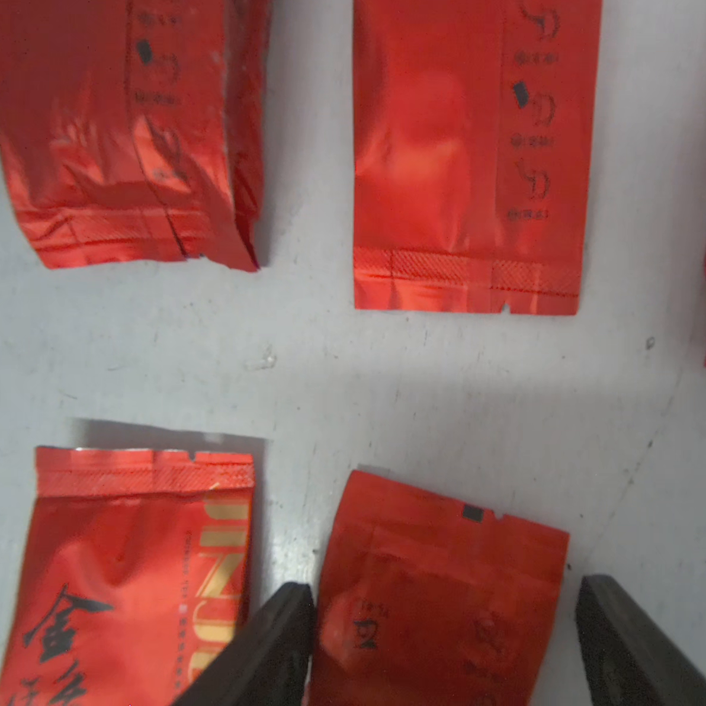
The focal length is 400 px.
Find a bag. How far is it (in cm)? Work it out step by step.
Position in the image: (475, 73)
Edges: (355, 151), (589, 155)
Span in the image = sqrt((589 - 355)^2 + (155 - 151)^2) = 234 px
True span: about 5.3 cm
Distance from the camera = focal length * true span / span in the image = 400 * 5.3 / 234 = 9.1 cm
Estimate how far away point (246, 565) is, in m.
0.102
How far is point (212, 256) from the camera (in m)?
0.097
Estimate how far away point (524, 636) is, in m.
0.089
